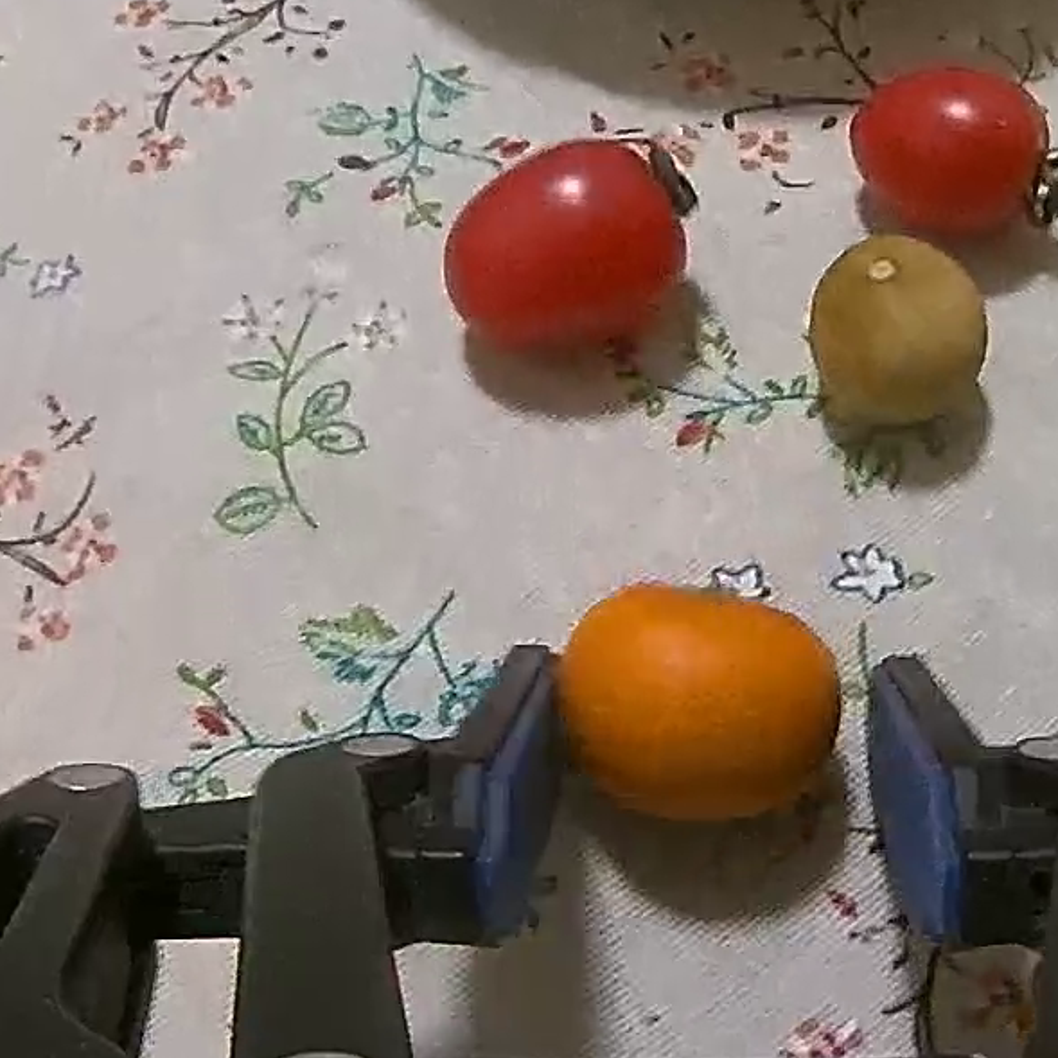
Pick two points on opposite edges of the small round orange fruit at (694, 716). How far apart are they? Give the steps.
Physical size ~ 2.6 cm
Edge pixels: (681, 824), (711, 590)
Apparent size = sqrt((711 - 681)**2 + (824 - 590)**2) = 236 px
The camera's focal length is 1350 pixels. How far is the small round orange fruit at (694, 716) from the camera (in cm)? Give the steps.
Distance from the camera = focal length * physical size / apparent size = 1350 * 2.6 / 236 = 14.9 cm
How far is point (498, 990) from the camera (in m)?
0.146
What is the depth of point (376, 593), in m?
0.177
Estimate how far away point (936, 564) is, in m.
0.180
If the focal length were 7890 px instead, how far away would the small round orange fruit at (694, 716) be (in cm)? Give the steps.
Distance from the camera = focal length * physical size / apparent size = 7890 * 2.6 / 236 = 86.9 cm
